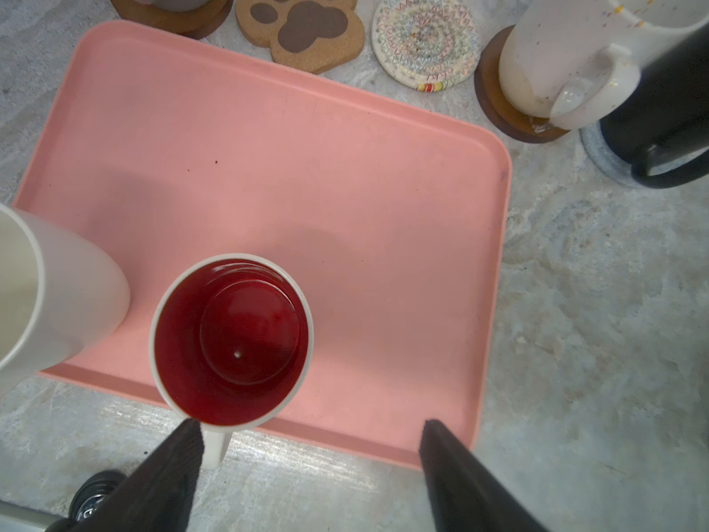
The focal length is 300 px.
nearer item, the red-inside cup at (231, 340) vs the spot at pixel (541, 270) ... The red-inside cup at (231, 340).
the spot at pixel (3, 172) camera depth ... 7.9 in.
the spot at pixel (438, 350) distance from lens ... 10.1 in.
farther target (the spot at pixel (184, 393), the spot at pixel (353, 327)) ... The spot at pixel (353, 327).
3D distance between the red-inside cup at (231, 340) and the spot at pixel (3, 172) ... 8.9 in.
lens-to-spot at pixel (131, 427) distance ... 7.8 in.
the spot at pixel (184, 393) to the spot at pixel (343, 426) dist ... 5.0 in.
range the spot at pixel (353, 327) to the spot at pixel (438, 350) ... 2.9 in.
